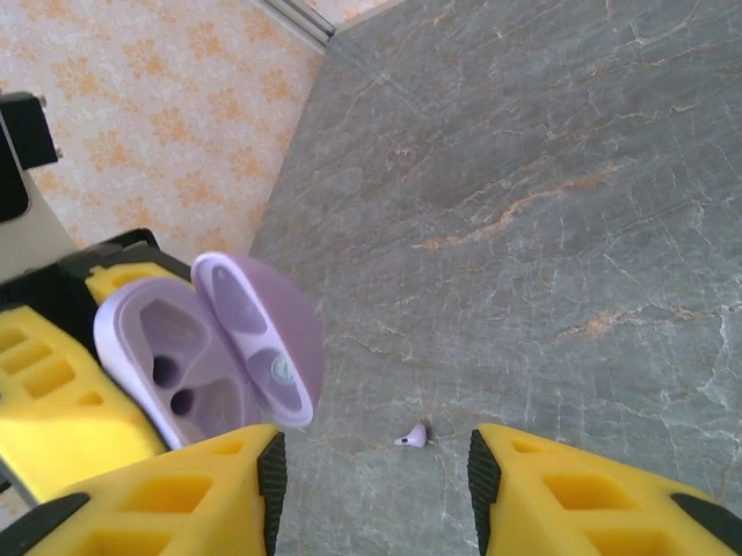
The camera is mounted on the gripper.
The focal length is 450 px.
Q1. Is the Euclidean distance from the gripper fingertips to the lilac case at (227, 348) at most 8 centimetres? Format: JSON
A1. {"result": true}

Q2. which way does the lilac earbud need to move to get to the lilac case at (227, 348)? left or right? Format: JSON
A2. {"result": "left"}

Q3. Does the lilac earbud have to move farther from or closer to the camera to get to the lilac case at (227, 348)? Format: JSON
A3. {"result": "closer"}

Q4. Down or up in the picture: which way must the lilac earbud go to end up at the lilac case at (227, 348)? Format: JSON
A4. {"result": "up"}

